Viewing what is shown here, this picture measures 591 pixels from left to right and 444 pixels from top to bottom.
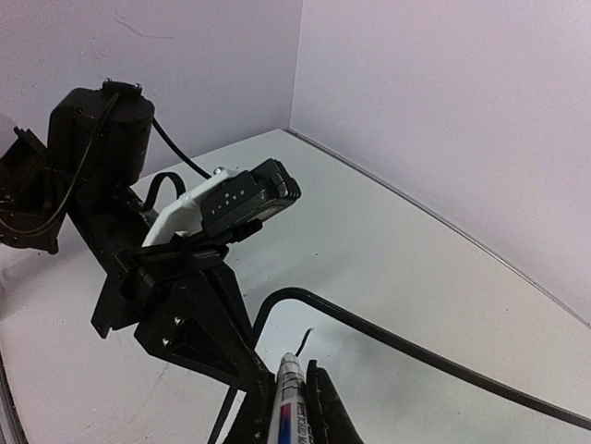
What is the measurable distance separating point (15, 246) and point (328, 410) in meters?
0.248

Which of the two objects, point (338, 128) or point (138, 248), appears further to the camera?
point (338, 128)

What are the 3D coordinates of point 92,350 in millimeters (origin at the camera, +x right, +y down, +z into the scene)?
(-233, 150, 309)

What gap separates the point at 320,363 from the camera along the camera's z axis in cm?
33.7

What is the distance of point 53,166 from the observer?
0.588ft

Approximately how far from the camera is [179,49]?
0.500 meters

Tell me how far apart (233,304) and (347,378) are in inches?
8.17

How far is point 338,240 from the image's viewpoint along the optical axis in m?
0.495

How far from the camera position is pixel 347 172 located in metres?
0.654

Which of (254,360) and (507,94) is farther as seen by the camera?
(507,94)

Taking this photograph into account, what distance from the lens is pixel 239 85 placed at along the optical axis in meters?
0.643

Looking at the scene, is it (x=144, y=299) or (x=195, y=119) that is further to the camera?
(x=195, y=119)

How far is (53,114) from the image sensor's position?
0.159m

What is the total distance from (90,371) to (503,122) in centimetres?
69.1

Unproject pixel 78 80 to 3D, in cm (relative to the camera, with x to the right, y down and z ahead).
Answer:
(-33.7, -23.1, 40.0)

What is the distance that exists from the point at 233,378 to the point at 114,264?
0.096 meters

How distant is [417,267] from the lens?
0.463m
